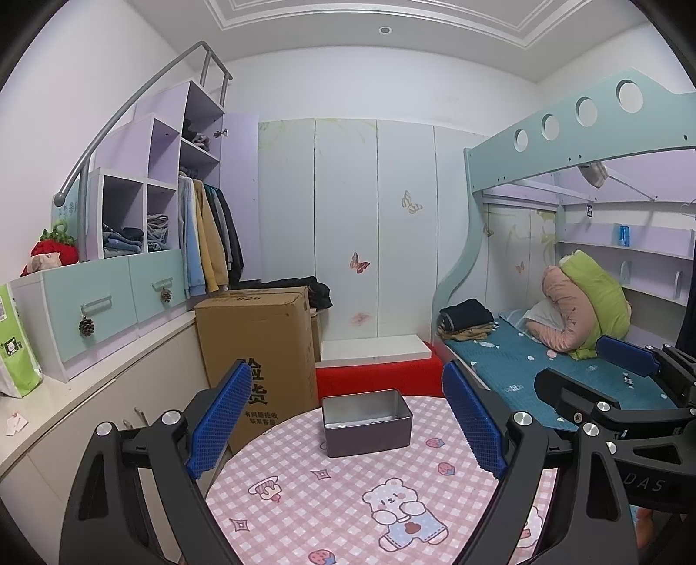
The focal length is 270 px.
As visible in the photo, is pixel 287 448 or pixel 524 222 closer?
pixel 287 448

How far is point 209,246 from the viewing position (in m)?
1.163

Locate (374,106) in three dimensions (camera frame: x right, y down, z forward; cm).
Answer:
(16.9, -127.0, 152.5)

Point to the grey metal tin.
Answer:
(366, 423)

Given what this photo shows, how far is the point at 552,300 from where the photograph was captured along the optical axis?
1.356 meters

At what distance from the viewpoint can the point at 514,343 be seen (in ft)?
4.603

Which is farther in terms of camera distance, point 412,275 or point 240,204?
point 412,275

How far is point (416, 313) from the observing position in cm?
180.9

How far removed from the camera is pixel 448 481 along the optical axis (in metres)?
0.312

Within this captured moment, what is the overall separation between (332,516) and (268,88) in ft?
7.122

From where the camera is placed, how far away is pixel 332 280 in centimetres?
173.7

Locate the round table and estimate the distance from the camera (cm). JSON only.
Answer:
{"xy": [348, 500], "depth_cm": 29.9}

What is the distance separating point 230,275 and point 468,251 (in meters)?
1.546

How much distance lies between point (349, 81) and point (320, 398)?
2108 mm

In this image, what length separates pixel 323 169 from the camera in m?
1.595

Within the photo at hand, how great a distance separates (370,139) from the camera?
1571 mm

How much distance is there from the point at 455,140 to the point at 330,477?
2005 mm

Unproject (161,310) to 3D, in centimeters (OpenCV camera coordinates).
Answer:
(-76.2, 7.8, 89.6)

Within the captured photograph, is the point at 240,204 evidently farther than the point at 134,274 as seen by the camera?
Yes
